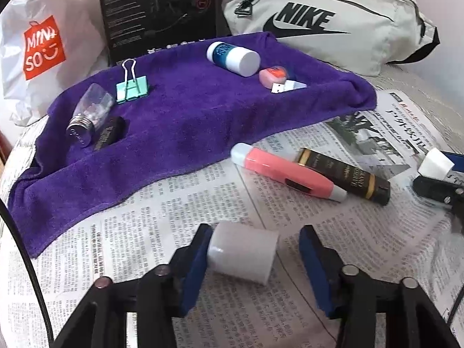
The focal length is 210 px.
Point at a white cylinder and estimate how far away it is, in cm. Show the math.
Pixel: (243, 257)
Opposite edges: (209, 243), (274, 259)
Size in pixels = √((274 - 209)² + (259 - 243)²) = 67 px
True size ≈ 3.2 cm
Distance from the camera = focal length · true size / size in pixels = 210 · 3.2 / 67 = 10.0 cm
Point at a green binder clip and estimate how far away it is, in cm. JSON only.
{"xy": [132, 86], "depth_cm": 21.3}
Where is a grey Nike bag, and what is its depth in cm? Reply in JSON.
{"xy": [328, 19], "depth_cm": 25.4}
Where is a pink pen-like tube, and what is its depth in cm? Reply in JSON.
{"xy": [287, 176], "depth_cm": 14.3}
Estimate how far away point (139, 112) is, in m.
0.20
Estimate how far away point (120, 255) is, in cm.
11.0
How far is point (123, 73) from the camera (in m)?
0.23
